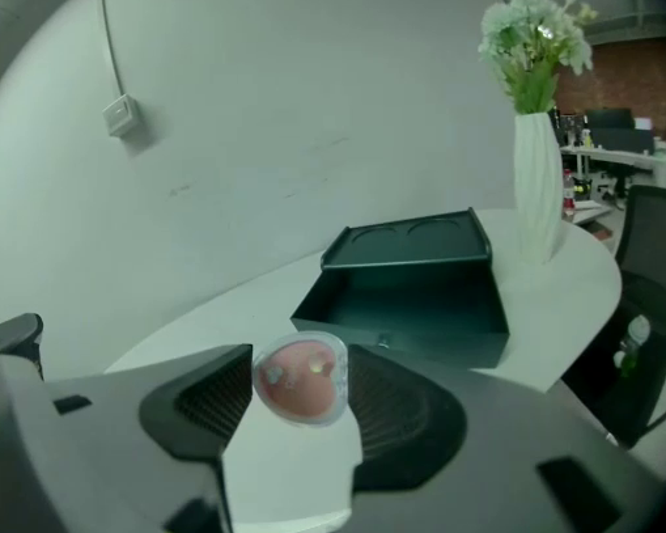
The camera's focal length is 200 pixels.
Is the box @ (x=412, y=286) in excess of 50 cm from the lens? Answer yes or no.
No.
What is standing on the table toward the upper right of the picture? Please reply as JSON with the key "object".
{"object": "white vase with flowers"}
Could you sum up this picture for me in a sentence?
A gripper holds a small round pink item in a clear case over a white table, where a dark open box and a white vase of flowers stand beside a pale wall.
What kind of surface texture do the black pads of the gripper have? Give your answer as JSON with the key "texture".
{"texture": "ridged"}
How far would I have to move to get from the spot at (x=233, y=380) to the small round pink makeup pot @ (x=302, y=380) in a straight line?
3.8 cm.
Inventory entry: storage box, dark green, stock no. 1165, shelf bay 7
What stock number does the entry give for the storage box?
The stock number for the storage box is 1165.
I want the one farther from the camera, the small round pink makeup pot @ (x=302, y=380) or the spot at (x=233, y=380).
The small round pink makeup pot @ (x=302, y=380).
